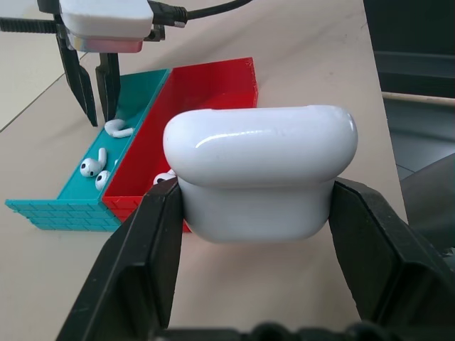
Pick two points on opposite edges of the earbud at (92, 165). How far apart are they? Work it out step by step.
Real size ~ 2.3 cm
Edges: (81, 174), (106, 155)
Apparent size = sqrt((106 - 81)**2 + (174 - 155)**2) = 31 px
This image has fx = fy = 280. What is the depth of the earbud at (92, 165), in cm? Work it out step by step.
Distance from the camera = focal length * real size / apparent size = 280 * 2.3 / 31 = 20.8 cm
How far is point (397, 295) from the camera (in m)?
0.06
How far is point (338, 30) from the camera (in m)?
0.28
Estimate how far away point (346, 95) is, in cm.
21.3
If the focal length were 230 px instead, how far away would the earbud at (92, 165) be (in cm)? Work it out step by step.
Distance from the camera = focal length * real size / apparent size = 230 * 2.3 / 31 = 17.1 cm
